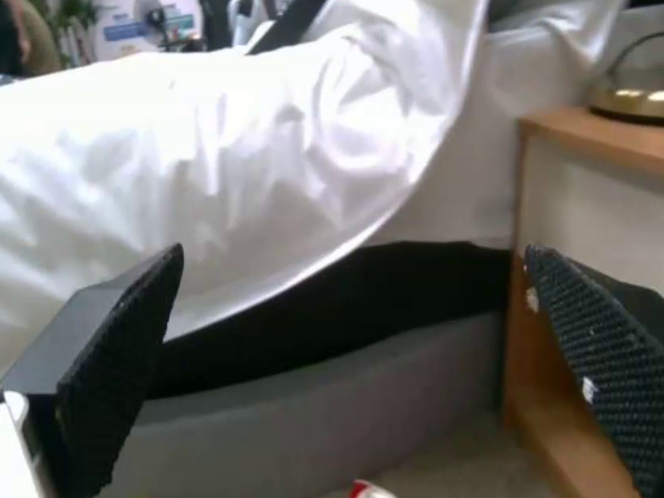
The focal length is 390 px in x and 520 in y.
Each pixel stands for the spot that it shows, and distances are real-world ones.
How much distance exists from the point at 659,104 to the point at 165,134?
57.1 centimetres

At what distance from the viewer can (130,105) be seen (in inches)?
18.44

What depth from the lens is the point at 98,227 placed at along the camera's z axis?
0.47 meters

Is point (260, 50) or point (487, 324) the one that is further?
point (487, 324)

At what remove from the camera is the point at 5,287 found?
47.1 cm

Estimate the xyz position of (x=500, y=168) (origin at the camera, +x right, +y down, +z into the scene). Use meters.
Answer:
(0.254, -0.092, 0.594)

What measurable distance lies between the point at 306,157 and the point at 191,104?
0.15 meters

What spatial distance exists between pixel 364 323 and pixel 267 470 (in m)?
0.23

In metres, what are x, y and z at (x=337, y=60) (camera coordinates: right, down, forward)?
(0.007, -0.186, 0.511)

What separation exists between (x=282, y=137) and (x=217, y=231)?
115 millimetres

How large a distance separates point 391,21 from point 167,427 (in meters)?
0.52

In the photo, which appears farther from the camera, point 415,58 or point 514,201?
point 514,201

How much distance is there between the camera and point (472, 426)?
0.75 metres

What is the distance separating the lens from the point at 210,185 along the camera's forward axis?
0.46 metres

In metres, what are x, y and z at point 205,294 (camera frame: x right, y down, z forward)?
(-0.157, 0.042, 0.476)

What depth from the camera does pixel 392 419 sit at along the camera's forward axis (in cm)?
65.2

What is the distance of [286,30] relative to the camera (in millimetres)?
548

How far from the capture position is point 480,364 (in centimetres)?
69.2

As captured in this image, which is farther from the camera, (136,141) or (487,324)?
(487,324)

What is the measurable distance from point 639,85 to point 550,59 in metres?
0.11

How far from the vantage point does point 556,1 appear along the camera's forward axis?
22.52 inches
